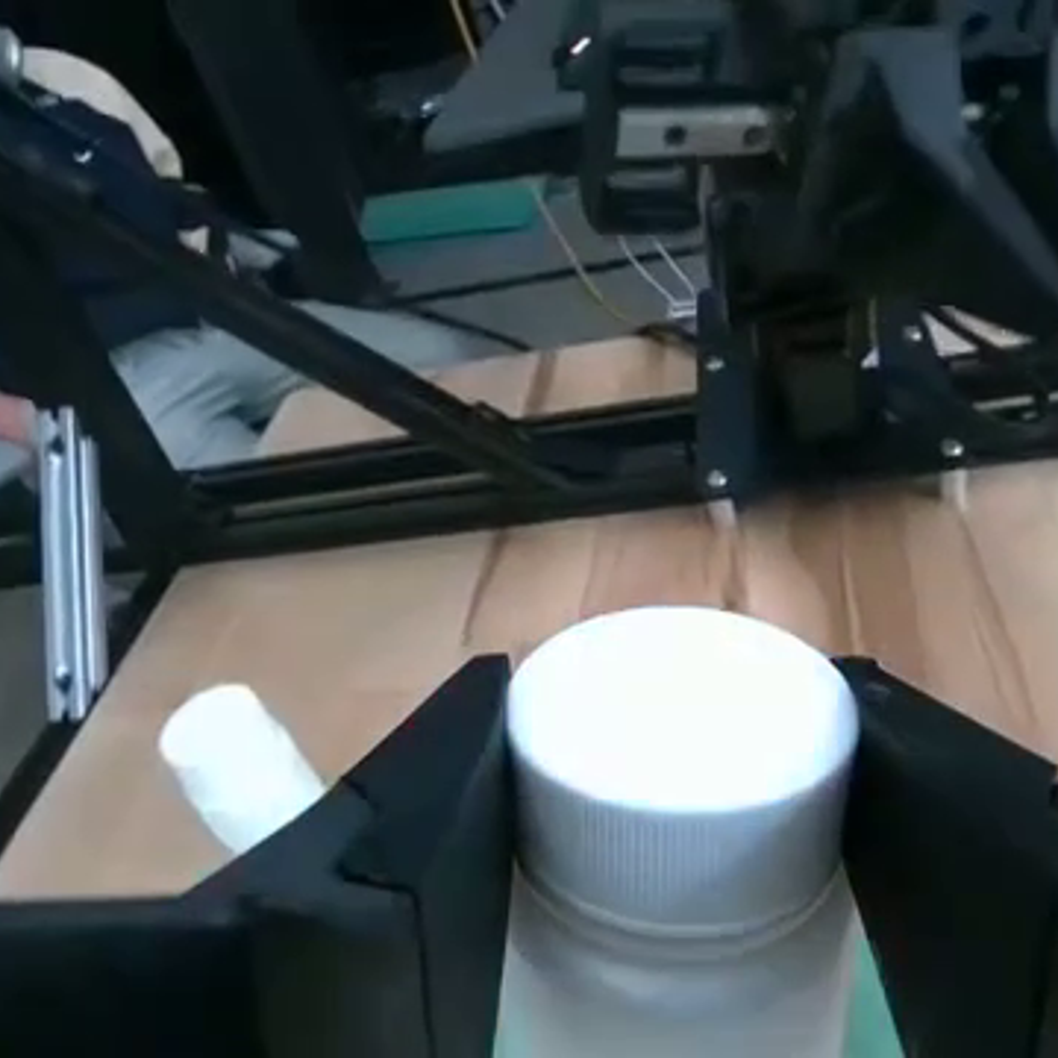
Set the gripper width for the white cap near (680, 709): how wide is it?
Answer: 30 mm
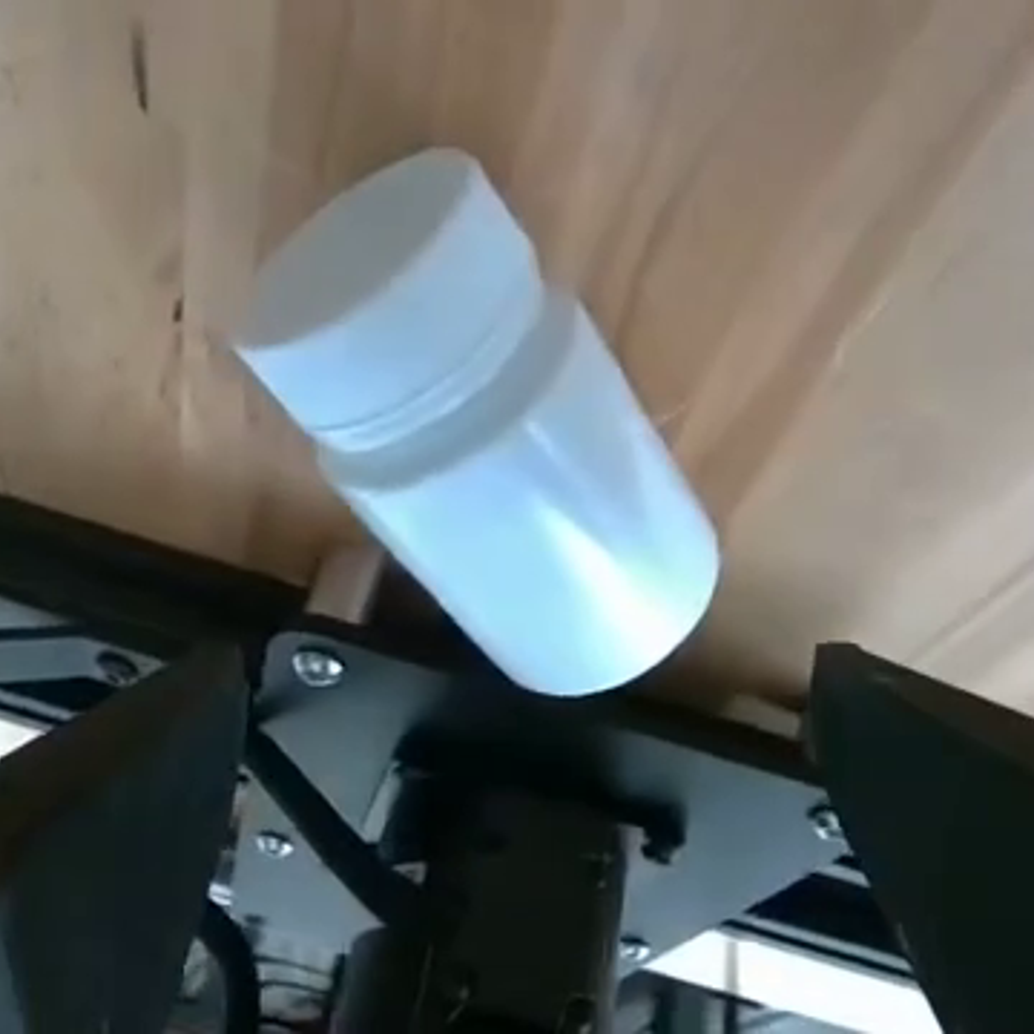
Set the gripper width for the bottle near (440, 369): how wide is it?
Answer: 38 mm
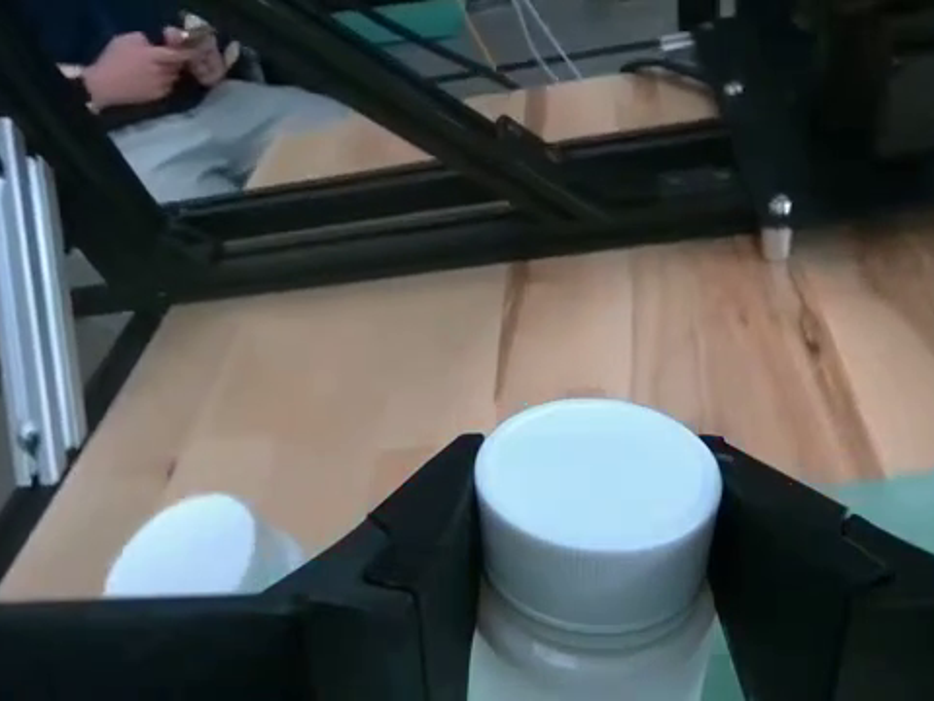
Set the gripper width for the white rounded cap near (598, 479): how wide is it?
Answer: 31 mm
